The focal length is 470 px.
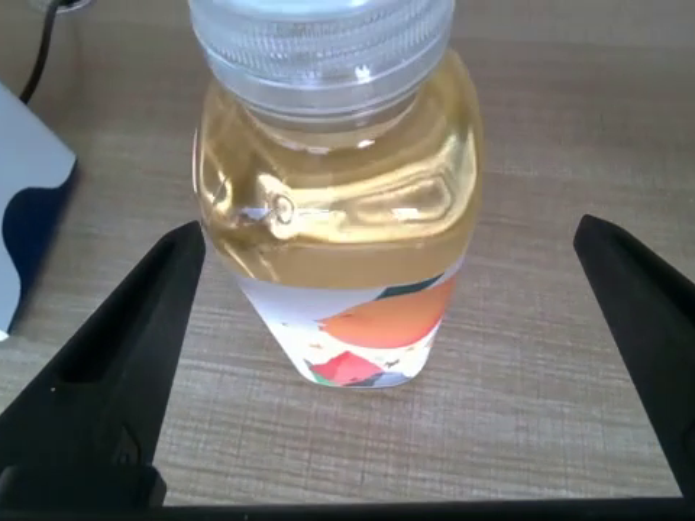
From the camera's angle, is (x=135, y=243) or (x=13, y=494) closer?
(x=13, y=494)

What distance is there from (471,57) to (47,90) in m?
0.270

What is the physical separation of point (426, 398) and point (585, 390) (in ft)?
0.233

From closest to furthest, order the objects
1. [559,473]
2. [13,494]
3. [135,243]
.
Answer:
[13,494] < [559,473] < [135,243]

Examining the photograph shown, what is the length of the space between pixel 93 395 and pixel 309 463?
145 mm

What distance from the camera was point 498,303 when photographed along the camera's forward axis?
0.229 metres

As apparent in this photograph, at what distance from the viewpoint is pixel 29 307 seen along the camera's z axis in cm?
23.5

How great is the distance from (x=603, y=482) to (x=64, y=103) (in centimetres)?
35.4

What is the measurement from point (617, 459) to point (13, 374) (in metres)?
0.273

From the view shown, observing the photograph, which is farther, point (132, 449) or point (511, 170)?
point (511, 170)

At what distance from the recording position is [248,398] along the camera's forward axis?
0.697ft

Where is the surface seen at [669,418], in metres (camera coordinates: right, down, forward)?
(0.059, 0.029, 0.086)

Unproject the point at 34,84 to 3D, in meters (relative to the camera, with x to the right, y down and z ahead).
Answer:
(-0.191, -0.107, 0.286)

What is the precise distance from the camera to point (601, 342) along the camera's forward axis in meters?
0.219

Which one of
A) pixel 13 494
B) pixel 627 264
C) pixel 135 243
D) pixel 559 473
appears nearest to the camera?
pixel 13 494

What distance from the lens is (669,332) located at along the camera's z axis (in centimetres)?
8.5

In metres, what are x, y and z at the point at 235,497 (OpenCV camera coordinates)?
(-0.046, 0.097, 0.194)

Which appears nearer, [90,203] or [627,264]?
[627,264]

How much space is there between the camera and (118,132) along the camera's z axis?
0.283 meters

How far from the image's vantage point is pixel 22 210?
227 mm

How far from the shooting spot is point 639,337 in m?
0.094

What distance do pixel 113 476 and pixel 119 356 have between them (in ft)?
0.065

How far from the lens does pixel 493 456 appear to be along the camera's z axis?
0.199 m
